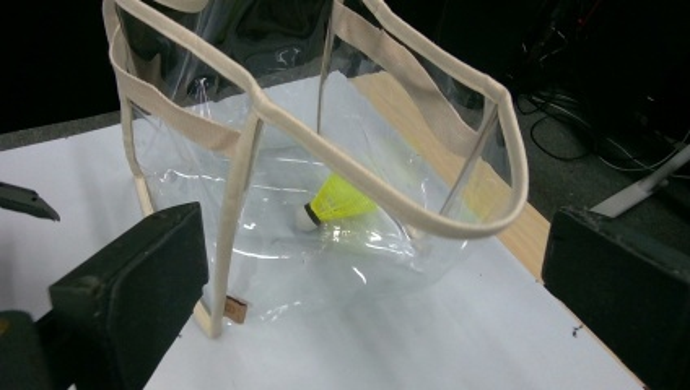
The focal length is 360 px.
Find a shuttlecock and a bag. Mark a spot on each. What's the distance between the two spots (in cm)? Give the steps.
Shuttlecock: pixel (339, 202), depth ~ 35.8 cm
Bag: pixel (295, 101), depth ~ 49.0 cm
Gap across the image ~ 15.1 cm
Depth gap = 49.0 - 35.8 = 13.2 cm
Straight-line distance = sqrt(gap across the image**2 + depth gap**2) = sqrt(15.1**2 + 13.2**2) = 20.1 cm
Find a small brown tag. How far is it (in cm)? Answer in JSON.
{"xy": [236, 306], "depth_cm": 26.5}
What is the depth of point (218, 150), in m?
0.223
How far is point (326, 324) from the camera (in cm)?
31.1
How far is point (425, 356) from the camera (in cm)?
30.4
